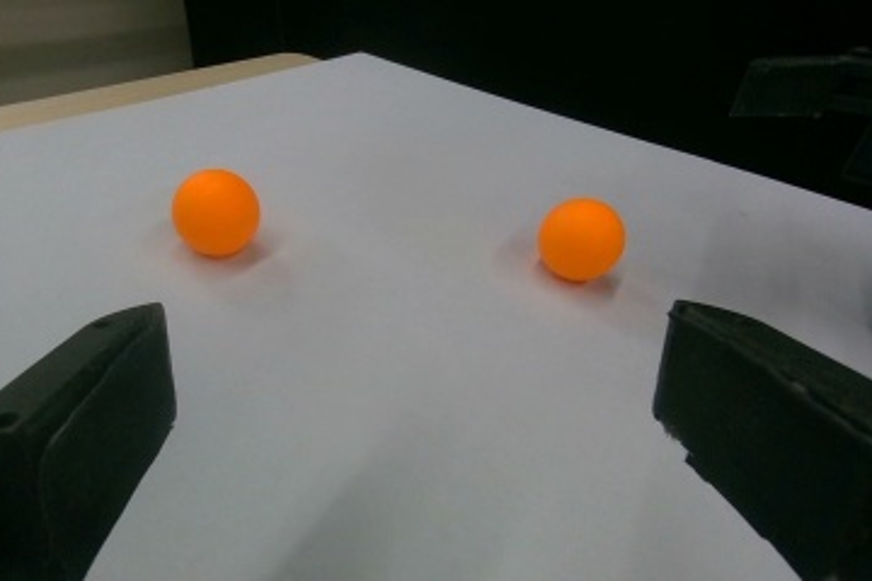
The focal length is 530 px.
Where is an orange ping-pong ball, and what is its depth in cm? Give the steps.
Pixel: (580, 228)
Edge pixels: (538, 240), (623, 240)
Span in pixels = 623 - 538 = 85 px
Physical span ≈ 3.8 cm
Depth = focal length × physical span / span in pixels = 530 × 3.8 / 85 = 23.7 cm
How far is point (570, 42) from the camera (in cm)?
74.3
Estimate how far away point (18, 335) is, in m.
0.199
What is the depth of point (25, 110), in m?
0.411
